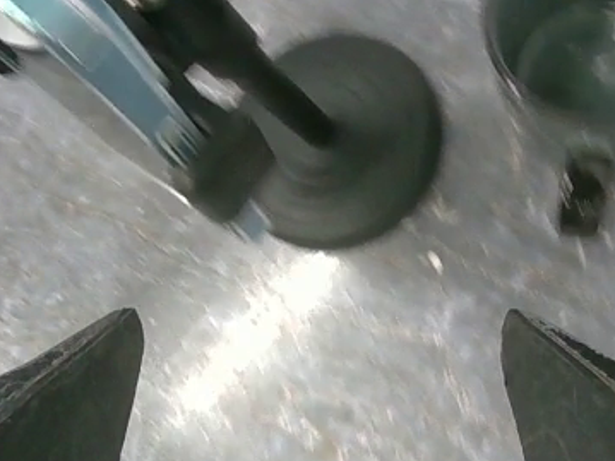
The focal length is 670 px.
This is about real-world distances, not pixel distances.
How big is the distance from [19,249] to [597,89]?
32.8 cm

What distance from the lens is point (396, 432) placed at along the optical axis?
1.024 feet

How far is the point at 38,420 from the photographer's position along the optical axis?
0.323 ft

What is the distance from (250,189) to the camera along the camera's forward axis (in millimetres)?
176

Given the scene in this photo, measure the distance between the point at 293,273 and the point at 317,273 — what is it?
0.042 ft

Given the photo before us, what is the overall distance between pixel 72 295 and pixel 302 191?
154 millimetres

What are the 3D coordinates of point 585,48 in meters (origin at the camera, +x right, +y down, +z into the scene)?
(0.127, -0.083, 0.302)

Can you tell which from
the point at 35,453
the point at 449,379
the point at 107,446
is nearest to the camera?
the point at 35,453

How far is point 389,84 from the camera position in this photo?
0.321 m

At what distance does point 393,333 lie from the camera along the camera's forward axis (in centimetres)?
32.0

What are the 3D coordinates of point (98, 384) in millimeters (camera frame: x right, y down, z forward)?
(-38, 28, 124)

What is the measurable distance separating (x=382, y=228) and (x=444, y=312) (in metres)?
0.049

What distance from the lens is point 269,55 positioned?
14.31 inches

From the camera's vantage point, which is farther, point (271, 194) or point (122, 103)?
point (271, 194)

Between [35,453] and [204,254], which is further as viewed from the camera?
[204,254]

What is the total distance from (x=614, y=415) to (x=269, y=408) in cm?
25.8

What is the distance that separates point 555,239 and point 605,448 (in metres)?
0.219

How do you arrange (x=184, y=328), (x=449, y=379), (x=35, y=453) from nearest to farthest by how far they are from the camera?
(x=35, y=453) → (x=449, y=379) → (x=184, y=328)

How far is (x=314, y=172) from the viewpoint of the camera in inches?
12.75

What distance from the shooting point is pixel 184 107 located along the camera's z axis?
15.8 centimetres

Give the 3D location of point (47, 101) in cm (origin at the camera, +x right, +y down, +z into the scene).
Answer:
(-15.8, -7.8, 41.3)

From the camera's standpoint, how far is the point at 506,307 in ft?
0.997

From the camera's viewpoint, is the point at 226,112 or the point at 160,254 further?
the point at 160,254
